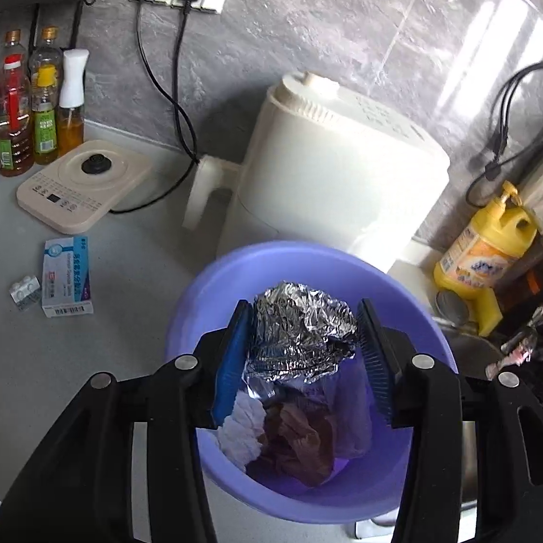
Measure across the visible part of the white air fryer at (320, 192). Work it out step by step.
Real span: about 18.8 cm
Endpoints: (249, 144), (403, 247)
Span in pixels = sqrt((403 - 249)^2 + (247 - 144)^2) = 185 px
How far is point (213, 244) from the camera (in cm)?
42.4
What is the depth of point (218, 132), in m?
0.471
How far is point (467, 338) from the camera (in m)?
0.480
